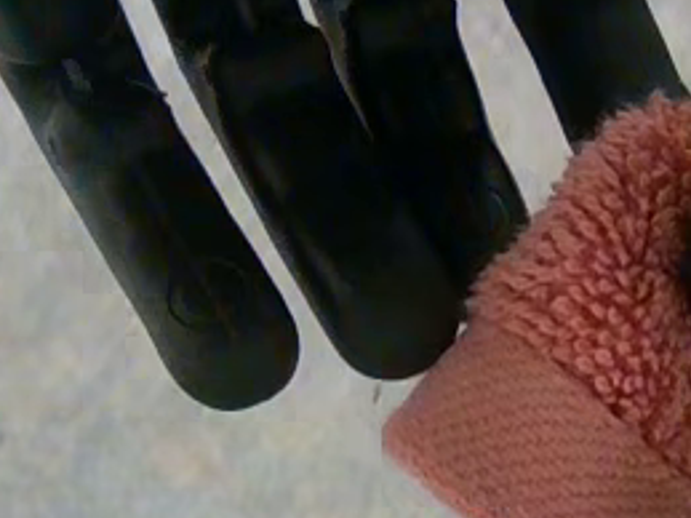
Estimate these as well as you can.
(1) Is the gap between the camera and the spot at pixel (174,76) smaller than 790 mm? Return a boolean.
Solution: true
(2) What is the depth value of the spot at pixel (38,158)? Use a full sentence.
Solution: The spot at pixel (38,158) appears at a camera distance of 579 mm.
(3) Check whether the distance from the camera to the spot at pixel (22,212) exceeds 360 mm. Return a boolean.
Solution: true
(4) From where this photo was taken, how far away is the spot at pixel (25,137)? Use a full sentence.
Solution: From the lens, the spot at pixel (25,137) is about 579 mm away.
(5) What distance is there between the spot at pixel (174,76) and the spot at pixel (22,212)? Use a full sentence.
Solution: As the crow flies, the spot at pixel (174,76) to the spot at pixel (22,212) is 105 mm.
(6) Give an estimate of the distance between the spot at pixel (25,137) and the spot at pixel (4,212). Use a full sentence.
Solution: The real-world distance between the spot at pixel (25,137) and the spot at pixel (4,212) is approximately 40 mm.
